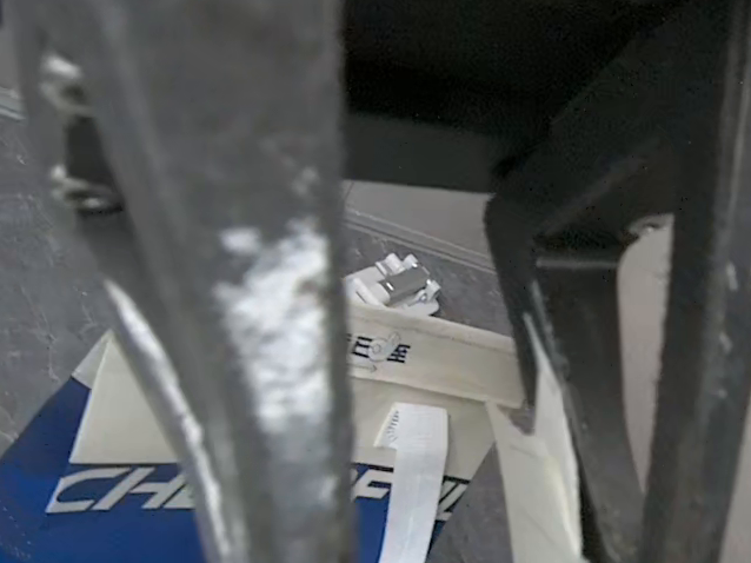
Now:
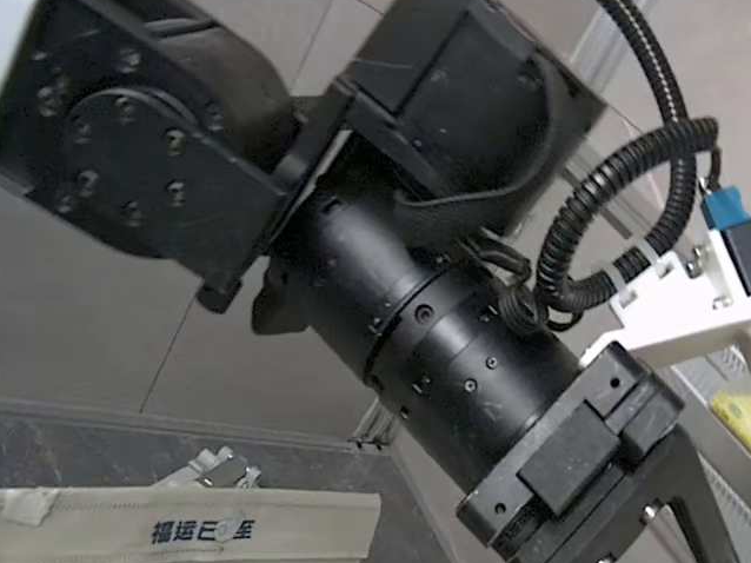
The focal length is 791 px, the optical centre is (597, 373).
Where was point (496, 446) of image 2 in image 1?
moved
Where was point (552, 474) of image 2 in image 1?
moved
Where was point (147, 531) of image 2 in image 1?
hidden
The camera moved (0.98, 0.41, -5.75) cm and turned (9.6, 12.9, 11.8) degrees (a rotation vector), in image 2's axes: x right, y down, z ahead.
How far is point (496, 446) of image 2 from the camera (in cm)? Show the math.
Match in image 1: it moved, so can't triangulate
Depth: about 22.8 cm
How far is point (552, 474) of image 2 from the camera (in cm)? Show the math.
Match in image 1: it moved, so can't triangulate
Depth: about 20.8 cm
